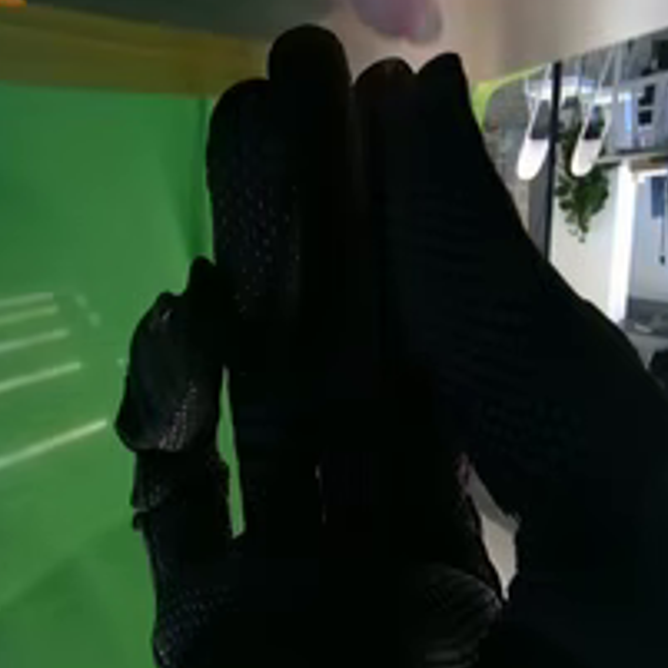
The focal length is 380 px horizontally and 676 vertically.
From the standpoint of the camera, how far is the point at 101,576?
1.07 meters

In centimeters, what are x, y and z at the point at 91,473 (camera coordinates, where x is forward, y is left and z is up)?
(103.7, 69.1, -22.3)

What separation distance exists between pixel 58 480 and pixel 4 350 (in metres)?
0.23

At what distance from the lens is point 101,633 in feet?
3.55

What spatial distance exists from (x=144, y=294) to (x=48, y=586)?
514mm

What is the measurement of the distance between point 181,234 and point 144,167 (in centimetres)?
15.2

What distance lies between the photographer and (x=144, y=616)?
1168 millimetres

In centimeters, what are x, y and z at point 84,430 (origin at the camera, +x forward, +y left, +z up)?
(101.6, 69.6, -15.1)

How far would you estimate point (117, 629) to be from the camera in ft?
3.65

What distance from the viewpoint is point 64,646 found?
39.94 inches

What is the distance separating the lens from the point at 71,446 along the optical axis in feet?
3.27

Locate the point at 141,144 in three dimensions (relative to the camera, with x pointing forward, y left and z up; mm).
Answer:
(1073, 562, 310)

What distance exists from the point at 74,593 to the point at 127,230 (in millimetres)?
599

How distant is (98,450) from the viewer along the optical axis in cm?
104.7

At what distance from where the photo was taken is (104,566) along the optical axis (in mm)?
1078

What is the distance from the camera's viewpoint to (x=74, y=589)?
1.03m
